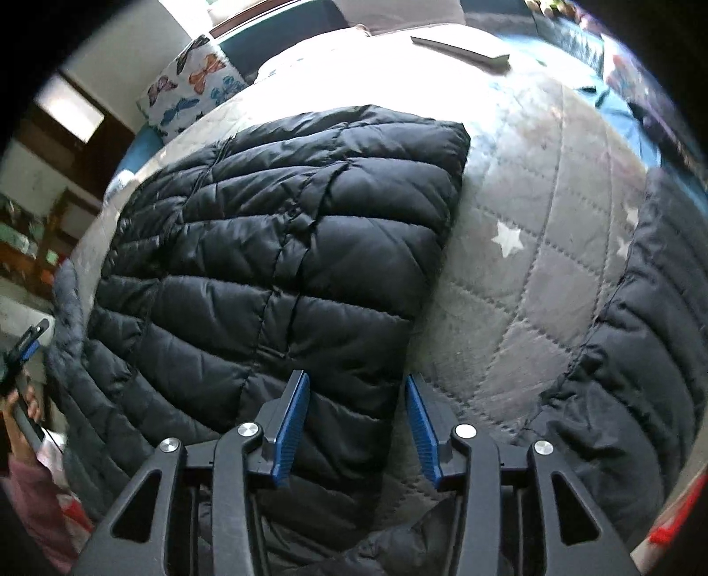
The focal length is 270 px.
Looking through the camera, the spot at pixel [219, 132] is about 0.293 meters away.
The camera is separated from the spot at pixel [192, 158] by 0.241 meters.
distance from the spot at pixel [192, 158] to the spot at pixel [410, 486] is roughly 0.362 meters
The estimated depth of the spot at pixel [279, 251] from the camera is 0.146 meters.
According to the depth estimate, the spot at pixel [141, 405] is 0.153 meters from the camera.
